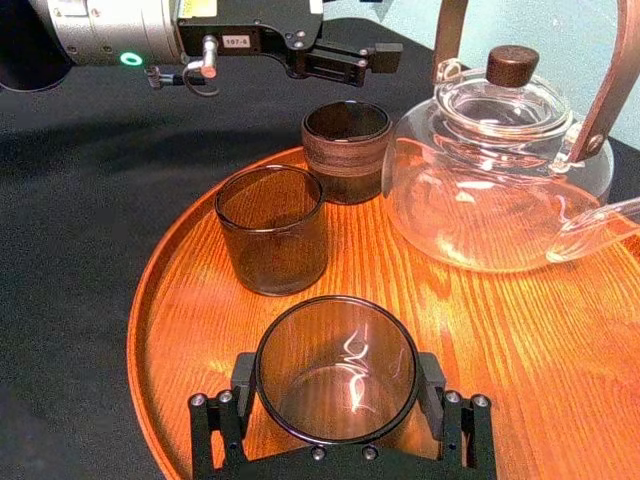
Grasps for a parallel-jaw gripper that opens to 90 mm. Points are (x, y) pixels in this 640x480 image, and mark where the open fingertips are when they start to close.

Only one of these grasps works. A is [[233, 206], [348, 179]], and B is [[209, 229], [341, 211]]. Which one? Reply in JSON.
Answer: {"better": "B", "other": "slips"}

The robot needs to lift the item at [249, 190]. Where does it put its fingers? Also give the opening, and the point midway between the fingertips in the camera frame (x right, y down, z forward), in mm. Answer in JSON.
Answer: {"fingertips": [[209, 242], [341, 216]], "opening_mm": 88, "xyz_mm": [-30, -11, 260]}

